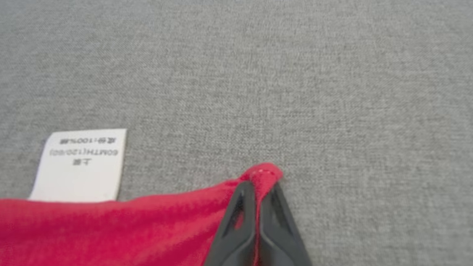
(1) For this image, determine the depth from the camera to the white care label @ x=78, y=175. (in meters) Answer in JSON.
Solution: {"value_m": 0.100}
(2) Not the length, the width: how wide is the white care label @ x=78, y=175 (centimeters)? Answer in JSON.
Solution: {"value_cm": 2.9}
